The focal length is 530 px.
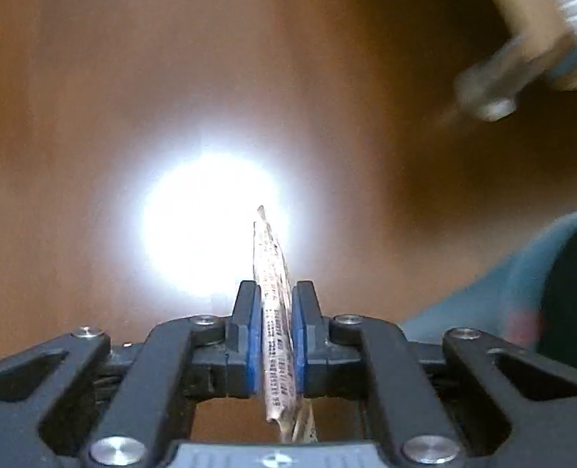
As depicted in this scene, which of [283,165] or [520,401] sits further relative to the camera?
[283,165]

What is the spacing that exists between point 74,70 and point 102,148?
9.1 centimetres

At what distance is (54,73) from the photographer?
472mm

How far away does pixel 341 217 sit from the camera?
1.717ft

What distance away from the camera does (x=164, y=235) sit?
464 mm

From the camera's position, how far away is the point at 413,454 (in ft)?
0.20

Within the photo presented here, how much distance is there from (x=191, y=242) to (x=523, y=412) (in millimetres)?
420

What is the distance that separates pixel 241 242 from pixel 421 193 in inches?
8.20

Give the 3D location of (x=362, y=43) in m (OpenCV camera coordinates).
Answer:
(0.090, -0.225, 0.599)

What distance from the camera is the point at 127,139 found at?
0.48 metres

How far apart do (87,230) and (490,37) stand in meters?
0.58

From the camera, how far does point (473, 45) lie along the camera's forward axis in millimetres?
660

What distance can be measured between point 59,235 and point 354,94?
34.4 centimetres

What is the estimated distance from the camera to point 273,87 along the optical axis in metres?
0.54

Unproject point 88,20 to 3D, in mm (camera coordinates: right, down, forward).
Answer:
(-211, -221, 499)

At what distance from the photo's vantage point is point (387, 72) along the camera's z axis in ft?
1.96

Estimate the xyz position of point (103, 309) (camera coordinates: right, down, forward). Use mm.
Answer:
(-155, 66, 429)

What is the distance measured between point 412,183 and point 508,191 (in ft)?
0.46

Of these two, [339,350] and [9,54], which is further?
[9,54]

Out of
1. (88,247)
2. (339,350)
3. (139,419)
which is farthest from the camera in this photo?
(88,247)

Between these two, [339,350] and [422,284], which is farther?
[422,284]

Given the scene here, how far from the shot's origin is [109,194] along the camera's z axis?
0.46 metres

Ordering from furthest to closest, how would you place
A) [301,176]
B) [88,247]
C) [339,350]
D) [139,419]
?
[301,176] → [88,247] → [339,350] → [139,419]
